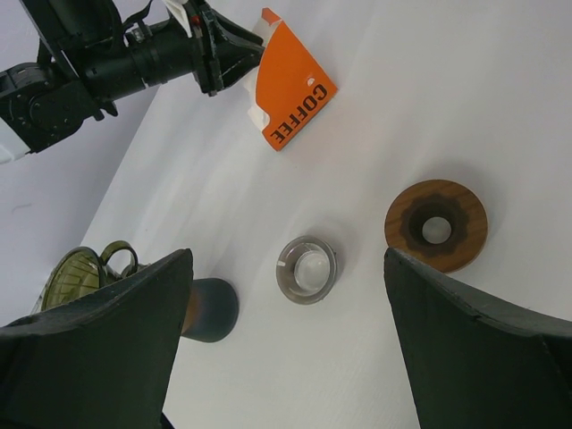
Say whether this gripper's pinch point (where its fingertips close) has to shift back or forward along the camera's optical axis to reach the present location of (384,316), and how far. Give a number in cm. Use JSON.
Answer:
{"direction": "forward", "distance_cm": 22.9}

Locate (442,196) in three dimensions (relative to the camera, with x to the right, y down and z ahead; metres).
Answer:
(0.156, -0.021, 0.355)

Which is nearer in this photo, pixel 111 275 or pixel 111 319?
pixel 111 319

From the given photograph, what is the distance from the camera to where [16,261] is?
0.731 meters

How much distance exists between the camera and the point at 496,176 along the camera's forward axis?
356 millimetres

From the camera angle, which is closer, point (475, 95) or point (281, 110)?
point (475, 95)

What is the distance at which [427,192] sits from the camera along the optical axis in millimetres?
365

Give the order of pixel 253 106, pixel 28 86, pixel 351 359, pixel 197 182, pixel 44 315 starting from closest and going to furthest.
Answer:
pixel 44 315 < pixel 28 86 < pixel 351 359 < pixel 253 106 < pixel 197 182

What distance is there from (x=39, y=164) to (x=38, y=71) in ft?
1.484

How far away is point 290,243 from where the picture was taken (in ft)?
1.448

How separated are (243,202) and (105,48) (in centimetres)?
26.8

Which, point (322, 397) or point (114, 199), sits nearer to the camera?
point (322, 397)

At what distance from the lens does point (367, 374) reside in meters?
0.372

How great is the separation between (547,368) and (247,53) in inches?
16.90

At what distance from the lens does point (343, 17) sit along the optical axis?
527 mm

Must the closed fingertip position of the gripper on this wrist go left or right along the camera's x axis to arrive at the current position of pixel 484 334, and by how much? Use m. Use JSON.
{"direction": "right", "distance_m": 0.042}

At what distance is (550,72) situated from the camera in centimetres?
35.6

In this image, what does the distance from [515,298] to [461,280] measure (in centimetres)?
4.8

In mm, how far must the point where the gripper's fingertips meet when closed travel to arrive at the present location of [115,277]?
256

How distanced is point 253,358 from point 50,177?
22.93 inches

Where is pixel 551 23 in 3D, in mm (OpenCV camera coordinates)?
(278, -205, 368)

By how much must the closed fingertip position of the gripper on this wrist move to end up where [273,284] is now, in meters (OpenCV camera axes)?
(-0.021, 0.074, 0.317)

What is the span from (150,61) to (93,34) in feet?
0.176

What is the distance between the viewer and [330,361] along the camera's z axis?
397mm

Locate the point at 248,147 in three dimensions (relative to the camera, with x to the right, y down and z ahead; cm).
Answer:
(-6.6, -11.0, 56.0)

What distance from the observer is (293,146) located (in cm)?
51.1

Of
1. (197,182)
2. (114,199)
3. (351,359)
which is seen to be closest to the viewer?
(351,359)
